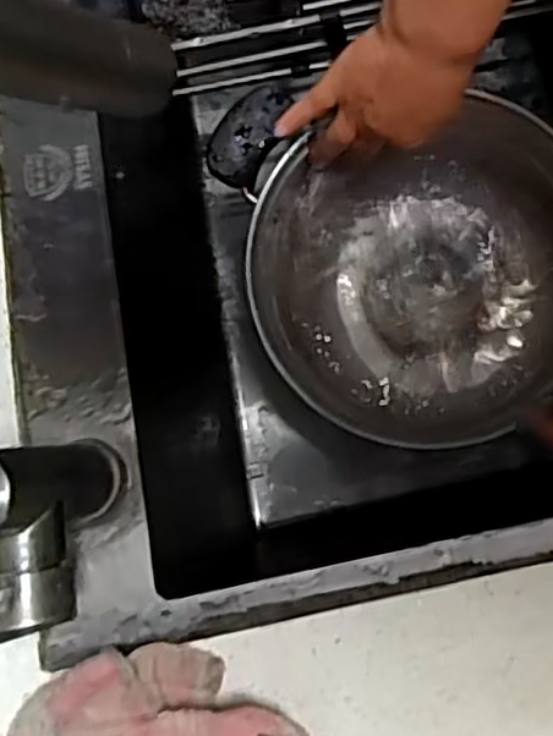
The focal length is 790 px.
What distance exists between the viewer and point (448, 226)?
2.160ft

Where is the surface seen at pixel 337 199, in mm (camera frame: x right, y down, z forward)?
(52, -142, 645)

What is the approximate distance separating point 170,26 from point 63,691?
0.447 metres

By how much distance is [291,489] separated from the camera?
68.7cm

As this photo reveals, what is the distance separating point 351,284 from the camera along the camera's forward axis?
65.2 cm

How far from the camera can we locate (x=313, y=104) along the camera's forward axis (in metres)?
0.505

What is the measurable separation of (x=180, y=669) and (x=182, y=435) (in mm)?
465

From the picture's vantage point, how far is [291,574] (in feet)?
1.590

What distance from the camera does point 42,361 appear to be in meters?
0.527

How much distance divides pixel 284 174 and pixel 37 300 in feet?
0.603

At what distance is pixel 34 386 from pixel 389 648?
0.264 meters

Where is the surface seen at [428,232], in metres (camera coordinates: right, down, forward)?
(0.132, -0.118, 0.659)

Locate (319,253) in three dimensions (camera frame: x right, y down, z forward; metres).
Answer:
(0.038, -0.096, 0.642)

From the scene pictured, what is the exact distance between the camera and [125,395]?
51.5cm

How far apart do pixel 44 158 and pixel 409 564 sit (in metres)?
0.344

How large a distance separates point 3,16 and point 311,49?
461 mm

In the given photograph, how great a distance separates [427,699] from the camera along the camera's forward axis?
1.496 feet

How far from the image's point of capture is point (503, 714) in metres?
0.445
